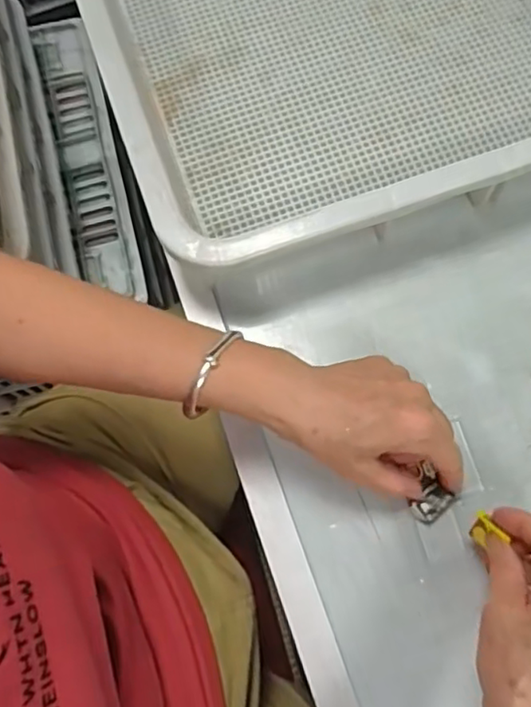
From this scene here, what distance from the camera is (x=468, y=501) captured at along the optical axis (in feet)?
1.356

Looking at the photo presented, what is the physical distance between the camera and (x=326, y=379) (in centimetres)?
37.6

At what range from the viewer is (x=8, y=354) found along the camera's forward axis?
1.125 ft

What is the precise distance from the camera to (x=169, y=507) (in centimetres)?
47.7

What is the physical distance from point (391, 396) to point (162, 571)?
7.20 inches

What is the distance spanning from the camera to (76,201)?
30.30 inches

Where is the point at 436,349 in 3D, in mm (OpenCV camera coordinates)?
(128, -5, 448)

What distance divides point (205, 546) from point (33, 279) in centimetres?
23.7

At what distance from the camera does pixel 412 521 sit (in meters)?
0.410

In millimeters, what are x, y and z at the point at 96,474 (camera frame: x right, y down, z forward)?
(-116, 83, 451)

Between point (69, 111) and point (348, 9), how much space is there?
0.440m

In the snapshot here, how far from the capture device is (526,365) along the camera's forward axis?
437mm

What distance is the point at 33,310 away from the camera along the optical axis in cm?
33.8

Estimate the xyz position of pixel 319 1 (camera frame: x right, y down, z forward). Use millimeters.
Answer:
(48, -308, 515)

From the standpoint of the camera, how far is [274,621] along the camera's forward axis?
0.549m
